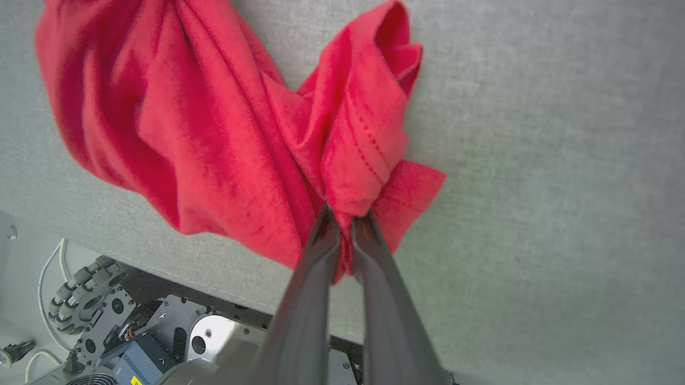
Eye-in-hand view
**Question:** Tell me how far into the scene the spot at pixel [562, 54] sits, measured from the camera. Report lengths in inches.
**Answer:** 3.7 in

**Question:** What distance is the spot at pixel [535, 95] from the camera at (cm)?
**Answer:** 9.7 cm

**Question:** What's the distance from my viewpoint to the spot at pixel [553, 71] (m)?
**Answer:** 0.095 m

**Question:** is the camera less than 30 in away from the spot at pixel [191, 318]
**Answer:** Yep

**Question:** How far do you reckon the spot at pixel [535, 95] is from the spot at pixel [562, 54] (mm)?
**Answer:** 17 mm

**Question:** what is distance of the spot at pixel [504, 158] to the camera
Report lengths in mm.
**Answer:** 101 mm

